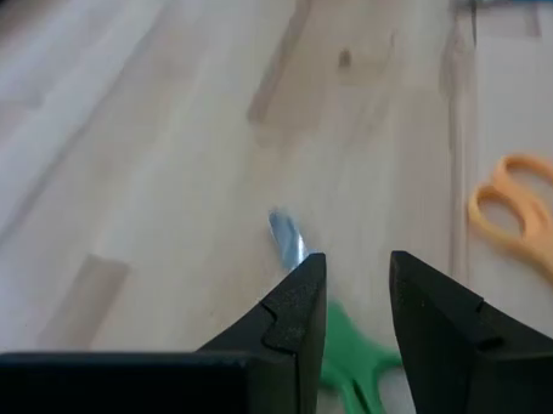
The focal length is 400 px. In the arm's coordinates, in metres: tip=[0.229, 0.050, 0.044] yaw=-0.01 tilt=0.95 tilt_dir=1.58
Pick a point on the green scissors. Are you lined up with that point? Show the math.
Green scissors: pixel (357, 359)
Spot straight below the gripper: (353, 328)
Offset right in the image ≈ 0.001 m
Offset up in the image ≈ -0.012 m
Image right, in the arm's axes = (cos(yaw), sin(yaw)) = (cos(-0.01), sin(-0.01)) = (1.000, -0.010)
Image up, in the arm's axes = (-sin(yaw), cos(yaw)) = (0.010, 1.000)
Move = offset right × image right + offset up × image up = 0.001 × (1.000, -0.010) + (-0.012) × (0.010, 1.000) = (0.001, -0.012) m
Goal = tip + move = (0.229, 0.050) + (0.001, -0.012) = (0.230, 0.038) m
Length of the move = √(0.001² + (-0.012)²) = 0.012 m
Lined up (within 0.02 m)? 0.012 < 0.02, so yes
